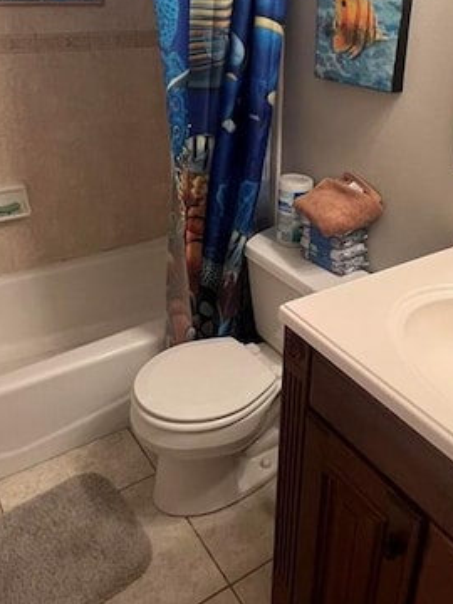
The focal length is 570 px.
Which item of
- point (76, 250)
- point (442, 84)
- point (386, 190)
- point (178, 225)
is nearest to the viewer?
point (442, 84)

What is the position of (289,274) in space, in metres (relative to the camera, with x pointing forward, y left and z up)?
(1.55, -0.18, 0.09)

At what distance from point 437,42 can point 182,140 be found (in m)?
0.73

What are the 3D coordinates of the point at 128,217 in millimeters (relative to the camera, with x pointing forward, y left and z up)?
(2407, 408, 381)

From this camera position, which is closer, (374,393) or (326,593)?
(374,393)

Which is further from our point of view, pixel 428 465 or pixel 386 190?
pixel 386 190

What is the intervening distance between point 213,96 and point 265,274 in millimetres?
543

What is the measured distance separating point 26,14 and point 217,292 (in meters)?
1.16

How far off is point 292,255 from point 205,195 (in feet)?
1.11

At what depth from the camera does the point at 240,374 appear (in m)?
1.57

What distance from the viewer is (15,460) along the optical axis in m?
1.84

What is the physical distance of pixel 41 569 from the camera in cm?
159

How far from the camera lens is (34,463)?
189 cm

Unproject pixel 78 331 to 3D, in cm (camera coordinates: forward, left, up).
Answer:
(242, 61, -10)

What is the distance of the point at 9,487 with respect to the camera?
1.83 meters

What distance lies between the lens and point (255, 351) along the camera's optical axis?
1.72m

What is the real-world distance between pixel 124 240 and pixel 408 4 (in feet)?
5.16

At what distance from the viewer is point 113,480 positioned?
184cm

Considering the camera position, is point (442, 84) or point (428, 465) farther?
point (442, 84)

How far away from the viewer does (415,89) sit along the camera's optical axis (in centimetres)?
126

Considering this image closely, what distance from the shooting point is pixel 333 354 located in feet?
3.05

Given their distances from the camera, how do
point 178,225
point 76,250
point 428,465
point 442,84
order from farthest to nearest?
1. point 76,250
2. point 178,225
3. point 442,84
4. point 428,465

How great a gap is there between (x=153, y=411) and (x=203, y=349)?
26 centimetres
